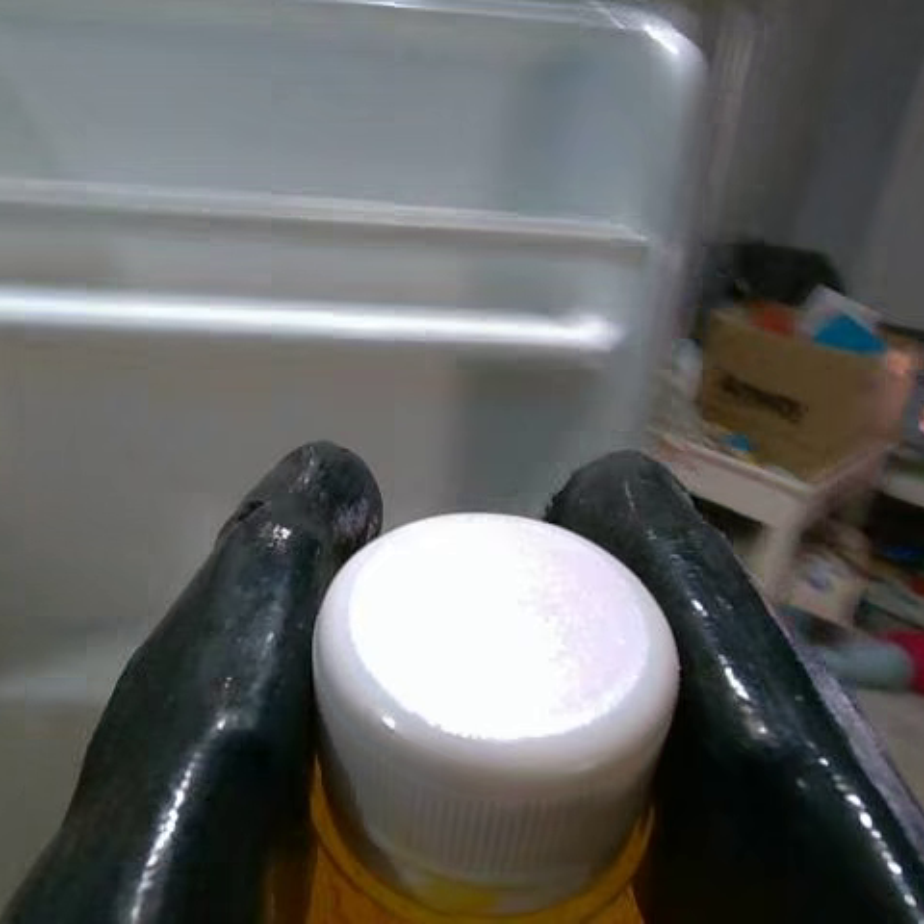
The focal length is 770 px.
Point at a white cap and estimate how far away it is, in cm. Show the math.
Position in the image: (495, 659)
Edges: (454, 882), (523, 519)
Span in pixels = sqrt((523 - 454)^2 + (882 - 519)^2) = 369 px
True span: about 3.0 cm
Depth = focal length * true span / span in pixels = 770 * 3.0 / 369 = 6.3 cm
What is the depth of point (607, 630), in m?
0.061
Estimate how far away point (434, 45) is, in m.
0.336
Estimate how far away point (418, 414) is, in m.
0.406
